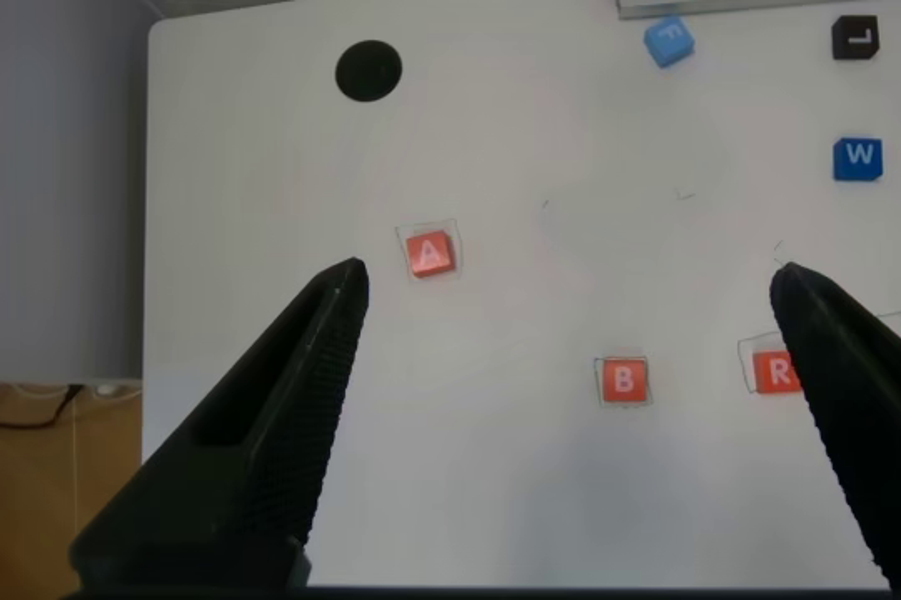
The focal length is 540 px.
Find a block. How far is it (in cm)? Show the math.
Location: (669, 40)
Edge pixels: (649, 51), (688, 31)
Apparent span = sqrt((688 - 649)^2 + (51 - 31)^2) = 44 px
Physical span ≈ 3.4 cm
Depth = focal length * physical span / apparent span = 540 * 3.4 / 44 = 41.7 cm
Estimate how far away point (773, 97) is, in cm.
43.8
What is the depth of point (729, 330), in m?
0.408
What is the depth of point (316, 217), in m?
0.444
